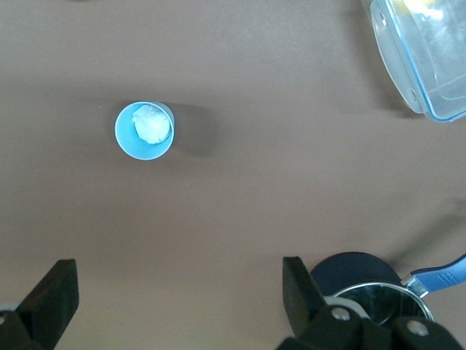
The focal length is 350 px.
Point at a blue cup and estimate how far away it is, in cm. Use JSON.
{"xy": [132, 144], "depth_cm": 48.6}
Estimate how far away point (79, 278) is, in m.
0.595
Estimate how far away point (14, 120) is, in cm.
54.0
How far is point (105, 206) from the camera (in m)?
0.563
